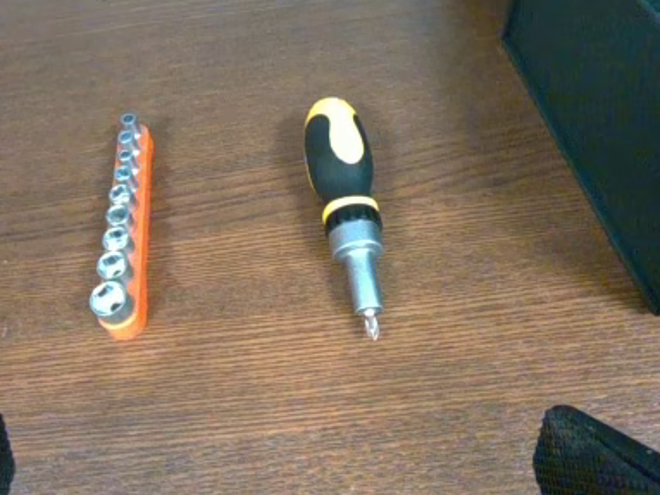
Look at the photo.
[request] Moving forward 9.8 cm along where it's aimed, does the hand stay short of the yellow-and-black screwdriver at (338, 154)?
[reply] yes
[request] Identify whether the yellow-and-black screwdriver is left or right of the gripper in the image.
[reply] Pretty sure it's right.
